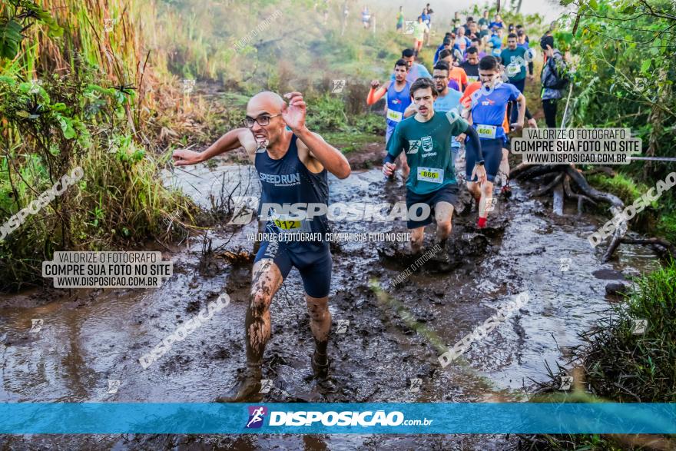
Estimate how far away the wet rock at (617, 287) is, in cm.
577.7
